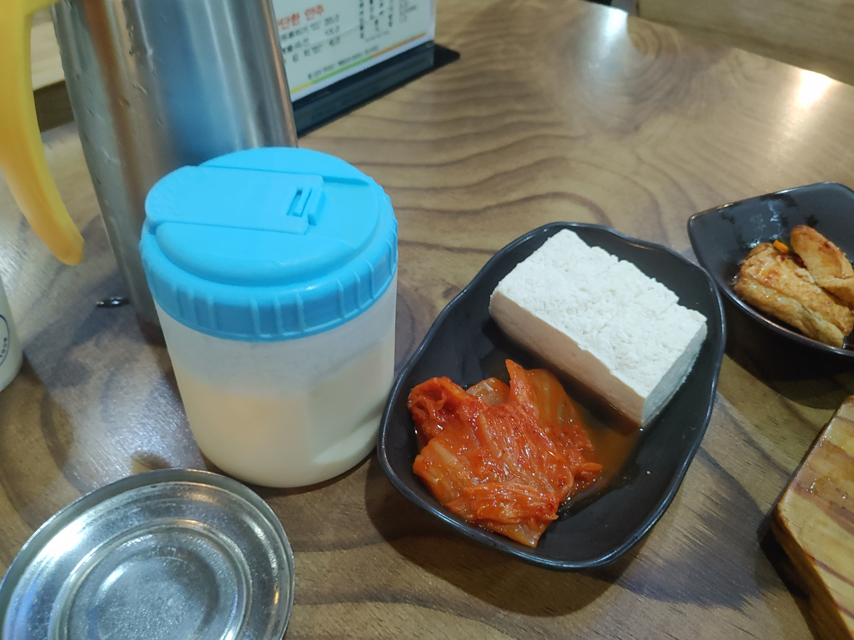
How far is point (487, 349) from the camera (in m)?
0.29
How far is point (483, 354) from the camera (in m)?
0.29
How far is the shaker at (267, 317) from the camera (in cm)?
26.4
